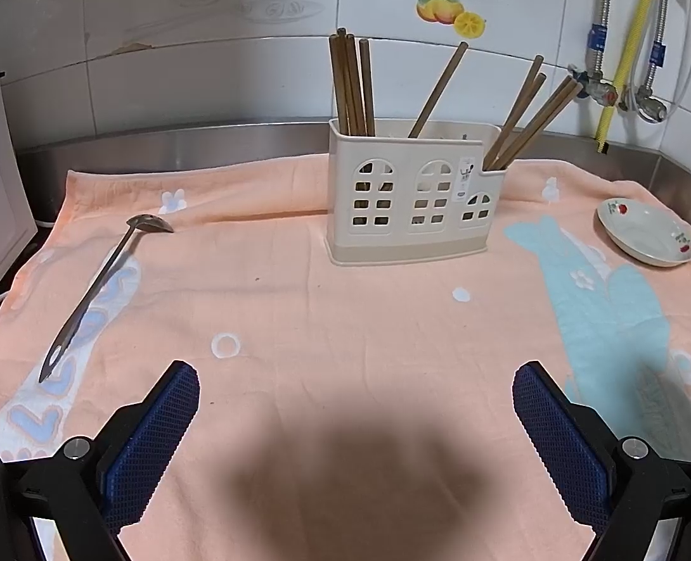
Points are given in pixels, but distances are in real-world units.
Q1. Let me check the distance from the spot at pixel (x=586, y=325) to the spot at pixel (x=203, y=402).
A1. They're about 14.5 inches apart.

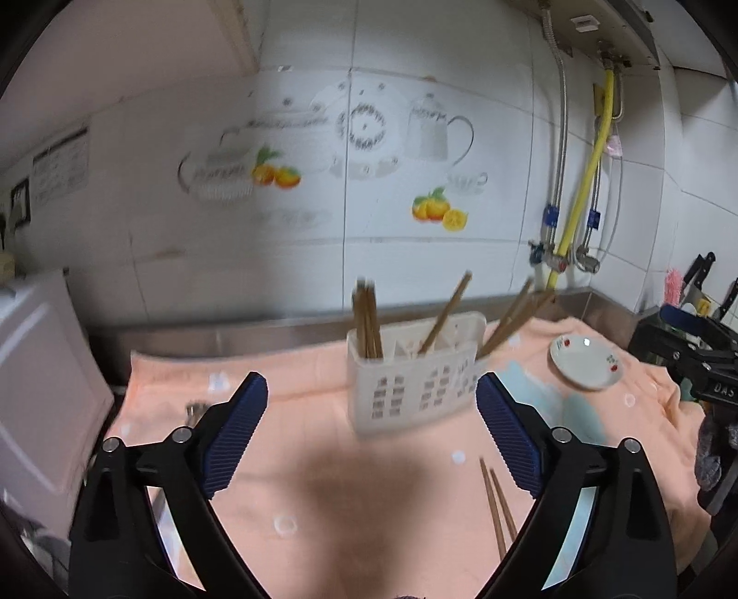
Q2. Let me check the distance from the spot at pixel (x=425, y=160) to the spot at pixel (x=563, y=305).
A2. They're about 18.6 inches apart.

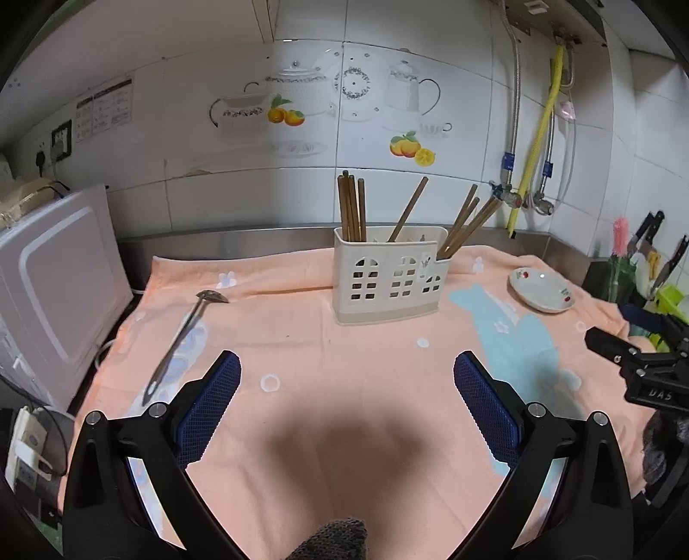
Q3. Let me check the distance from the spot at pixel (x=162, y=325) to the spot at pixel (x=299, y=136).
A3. They're about 15.4 inches apart.

